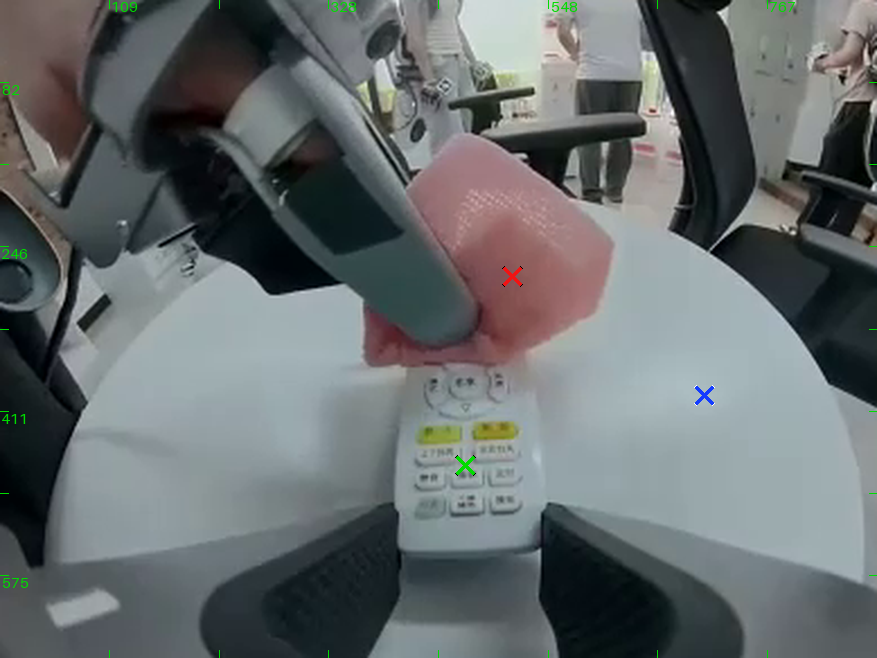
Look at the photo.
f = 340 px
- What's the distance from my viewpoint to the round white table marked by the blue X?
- ~15.8 centimetres
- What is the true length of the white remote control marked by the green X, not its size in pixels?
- ~6.6 centimetres
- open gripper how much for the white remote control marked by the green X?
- ~4.6 centimetres
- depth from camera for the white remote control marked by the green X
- ~10.4 centimetres
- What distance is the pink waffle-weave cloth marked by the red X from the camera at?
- ~11.3 centimetres
